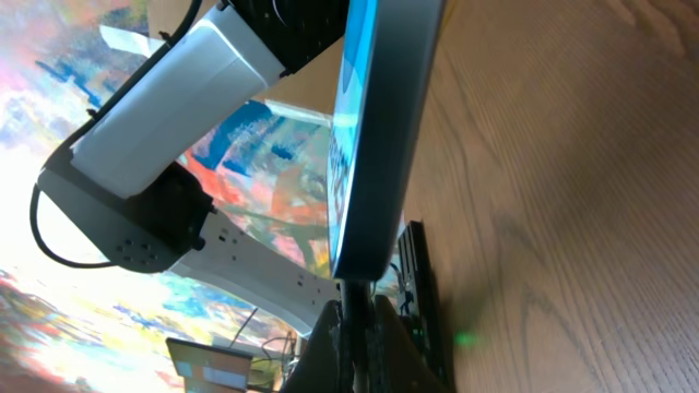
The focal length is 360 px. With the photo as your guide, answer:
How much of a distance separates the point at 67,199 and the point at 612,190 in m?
0.426

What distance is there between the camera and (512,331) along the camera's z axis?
0.353 m

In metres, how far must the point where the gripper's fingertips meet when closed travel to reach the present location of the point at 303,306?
0.330

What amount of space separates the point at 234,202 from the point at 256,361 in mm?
1182

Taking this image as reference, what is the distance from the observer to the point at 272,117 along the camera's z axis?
0.926m

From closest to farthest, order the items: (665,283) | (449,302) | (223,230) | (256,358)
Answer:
(665,283) < (223,230) < (449,302) < (256,358)

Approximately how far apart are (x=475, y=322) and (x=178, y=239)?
33.7cm

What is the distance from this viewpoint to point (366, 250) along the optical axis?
0.217 ft

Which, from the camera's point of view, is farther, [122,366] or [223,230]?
[122,366]

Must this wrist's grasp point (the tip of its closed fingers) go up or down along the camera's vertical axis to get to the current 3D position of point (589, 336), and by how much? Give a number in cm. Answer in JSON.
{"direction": "down", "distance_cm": 7.5}

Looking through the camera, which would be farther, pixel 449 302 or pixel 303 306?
pixel 449 302

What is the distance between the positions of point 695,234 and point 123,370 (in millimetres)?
2865

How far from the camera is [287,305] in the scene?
1.308ft

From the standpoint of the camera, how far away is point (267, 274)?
387 mm

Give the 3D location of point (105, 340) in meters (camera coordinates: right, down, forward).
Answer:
(-1.348, 0.813, 1.964)

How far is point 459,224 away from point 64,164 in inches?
17.49

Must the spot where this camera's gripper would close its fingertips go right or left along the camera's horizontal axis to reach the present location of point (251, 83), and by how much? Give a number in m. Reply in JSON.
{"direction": "left", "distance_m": 0.061}

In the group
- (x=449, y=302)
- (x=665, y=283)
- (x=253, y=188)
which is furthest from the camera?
(x=253, y=188)

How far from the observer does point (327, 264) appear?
1368 mm

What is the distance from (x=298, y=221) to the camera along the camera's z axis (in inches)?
47.49

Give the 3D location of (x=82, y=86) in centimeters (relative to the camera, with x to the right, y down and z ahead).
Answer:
(-65.7, -27.0, 87.4)

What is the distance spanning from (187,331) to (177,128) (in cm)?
191.1

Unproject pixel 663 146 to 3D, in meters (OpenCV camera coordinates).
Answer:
(0.226, -0.034, 0.250)

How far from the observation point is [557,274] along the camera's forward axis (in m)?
0.316

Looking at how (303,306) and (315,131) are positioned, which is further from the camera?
(315,131)

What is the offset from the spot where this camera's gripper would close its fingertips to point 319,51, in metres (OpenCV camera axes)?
(-0.016, -0.121, 0.119)

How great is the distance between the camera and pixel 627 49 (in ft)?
0.974
